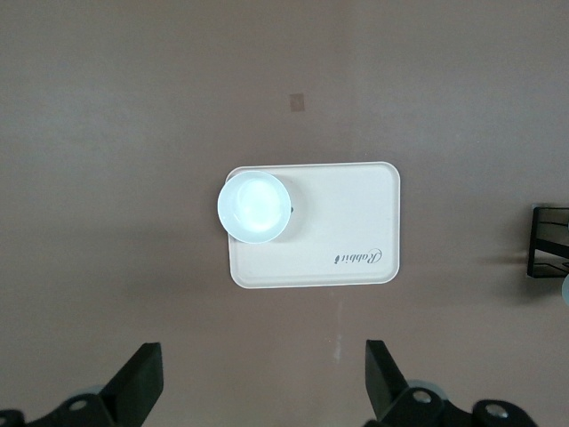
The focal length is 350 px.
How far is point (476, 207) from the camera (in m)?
0.62
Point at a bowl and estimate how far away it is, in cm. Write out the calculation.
Position in the image: (253, 206)
Endpoints: (246, 171), (262, 243)
Span in the image = √((262 - 246)² + (243 - 171)²) = 74 px
True span ≈ 12.2 cm
Distance = focal length · true span / span in the image = 350 · 12.2 / 74 = 57.7 cm
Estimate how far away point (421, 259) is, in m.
0.63
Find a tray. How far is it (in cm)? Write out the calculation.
Position in the image: (356, 222)
Endpoints: (312, 165), (316, 286)
Span in the image = √((316 - 312)² + (286 - 165)²) = 121 px
True span ≈ 21.9 cm
Distance = focal length · true span / span in the image = 350 · 21.9 / 121 = 63.3 cm
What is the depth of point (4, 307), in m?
0.64
